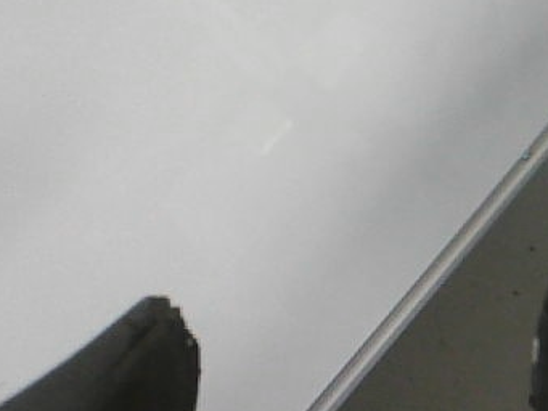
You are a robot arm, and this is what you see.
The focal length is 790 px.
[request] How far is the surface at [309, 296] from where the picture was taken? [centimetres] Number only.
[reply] 42.2
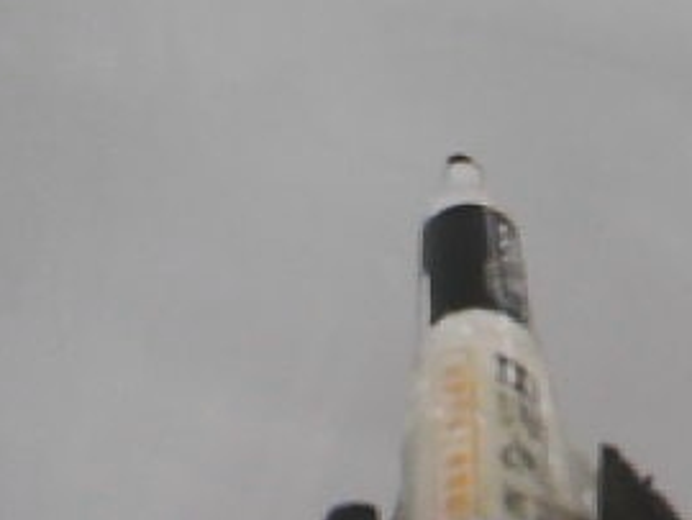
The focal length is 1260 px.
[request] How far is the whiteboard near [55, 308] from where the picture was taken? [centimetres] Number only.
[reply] 35.4
